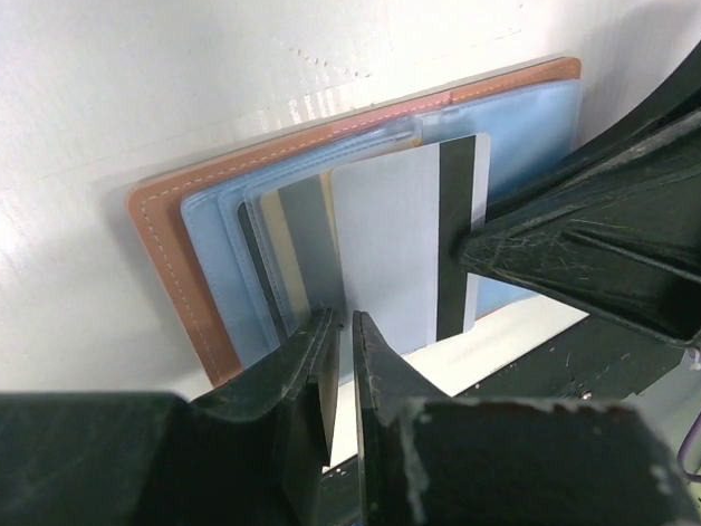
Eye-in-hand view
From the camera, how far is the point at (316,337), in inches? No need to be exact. It's 4 in away.
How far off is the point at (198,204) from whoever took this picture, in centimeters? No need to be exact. That's 12 cm.
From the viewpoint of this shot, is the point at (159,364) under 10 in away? yep
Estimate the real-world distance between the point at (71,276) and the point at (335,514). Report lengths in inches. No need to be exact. About 7 in, straight-line.
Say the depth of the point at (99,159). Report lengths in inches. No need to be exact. I'd estimate 4 in.
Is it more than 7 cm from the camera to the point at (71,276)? yep
